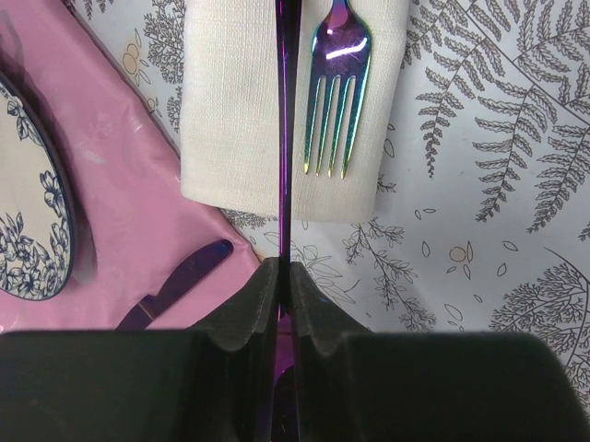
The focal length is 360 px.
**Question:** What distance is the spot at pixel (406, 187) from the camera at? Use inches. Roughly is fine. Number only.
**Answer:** 6

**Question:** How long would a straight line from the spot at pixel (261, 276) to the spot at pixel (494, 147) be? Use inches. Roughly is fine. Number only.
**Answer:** 4

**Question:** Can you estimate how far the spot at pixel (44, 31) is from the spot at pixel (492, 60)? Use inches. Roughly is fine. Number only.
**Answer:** 9

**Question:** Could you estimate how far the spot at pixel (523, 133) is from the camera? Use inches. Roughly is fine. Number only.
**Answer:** 5

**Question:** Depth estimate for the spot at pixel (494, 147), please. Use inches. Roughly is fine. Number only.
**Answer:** 6

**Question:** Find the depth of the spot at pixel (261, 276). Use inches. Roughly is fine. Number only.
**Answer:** 5

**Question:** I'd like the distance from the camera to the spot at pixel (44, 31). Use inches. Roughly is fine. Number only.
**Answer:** 8

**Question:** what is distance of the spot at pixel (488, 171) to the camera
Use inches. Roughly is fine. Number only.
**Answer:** 6

